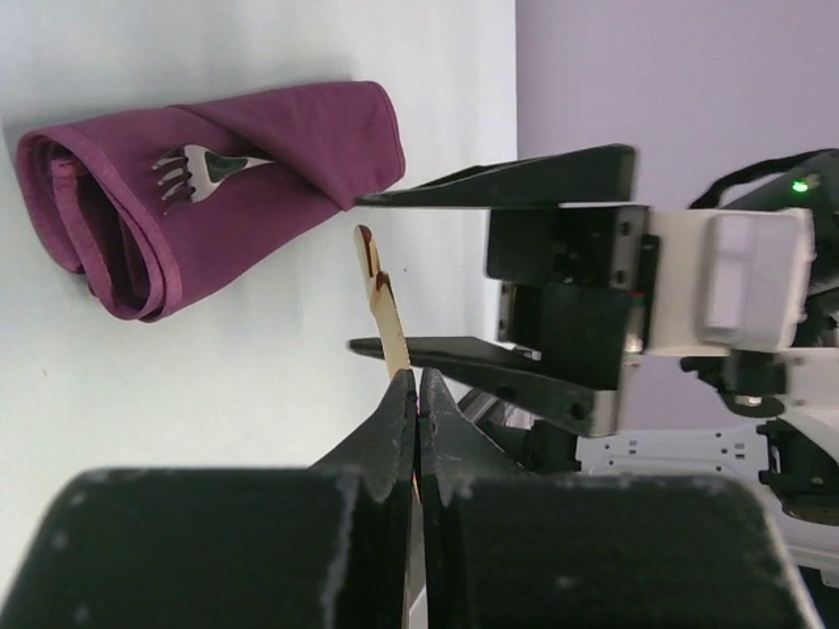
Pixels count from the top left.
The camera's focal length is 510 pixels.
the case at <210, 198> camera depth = 25.4 centimetres
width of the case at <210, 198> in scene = 8.4 centimetres
